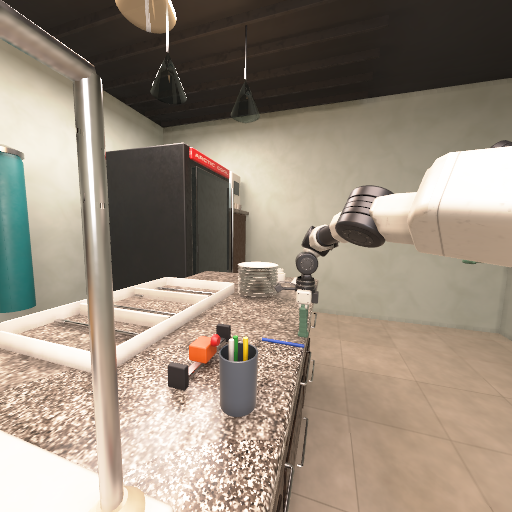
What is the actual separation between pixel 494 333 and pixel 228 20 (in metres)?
4.648

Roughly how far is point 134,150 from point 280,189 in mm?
2111

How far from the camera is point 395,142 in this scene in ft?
10.330

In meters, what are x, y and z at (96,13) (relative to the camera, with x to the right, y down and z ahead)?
(-1.340, -2.038, 1.926)

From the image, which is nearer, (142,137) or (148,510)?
(148,510)

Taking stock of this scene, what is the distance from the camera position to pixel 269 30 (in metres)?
2.140

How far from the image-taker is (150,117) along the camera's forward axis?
151.23 inches

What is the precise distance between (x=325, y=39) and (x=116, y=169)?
239.1 centimetres

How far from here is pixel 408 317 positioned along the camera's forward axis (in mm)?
3312

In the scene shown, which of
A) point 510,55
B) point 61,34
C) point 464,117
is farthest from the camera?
point 464,117

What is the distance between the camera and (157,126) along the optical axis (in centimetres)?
408.8

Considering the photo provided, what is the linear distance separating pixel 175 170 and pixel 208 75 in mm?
1469

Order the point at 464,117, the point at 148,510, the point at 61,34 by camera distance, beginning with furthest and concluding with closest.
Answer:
the point at 464,117, the point at 61,34, the point at 148,510

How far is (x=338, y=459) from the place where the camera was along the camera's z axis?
4.289 ft

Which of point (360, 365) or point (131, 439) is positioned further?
point (360, 365)

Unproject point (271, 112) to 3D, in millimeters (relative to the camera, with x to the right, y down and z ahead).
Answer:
(244, -2259, 3608)

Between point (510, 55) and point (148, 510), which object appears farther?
point (510, 55)

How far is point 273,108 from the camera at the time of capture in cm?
330.8

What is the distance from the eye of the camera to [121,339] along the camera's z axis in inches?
33.44

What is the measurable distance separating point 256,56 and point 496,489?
11.768 ft

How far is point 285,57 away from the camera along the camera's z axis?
2469mm

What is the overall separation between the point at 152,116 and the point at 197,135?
0.751m

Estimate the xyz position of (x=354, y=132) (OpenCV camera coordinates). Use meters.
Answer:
(1.412, -1.771, 3.287)
